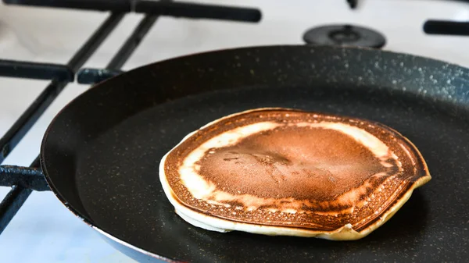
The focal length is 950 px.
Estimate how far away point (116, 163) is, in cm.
47.7
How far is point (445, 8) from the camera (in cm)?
73.2
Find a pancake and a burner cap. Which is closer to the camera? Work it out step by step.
Pancake: pixel (291, 173), depth ≈ 43.5 cm
Burner cap: pixel (345, 36), depth ≈ 64.6 cm
Depths: 43.5 < 64.6
Answer: pancake
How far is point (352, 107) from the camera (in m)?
0.532
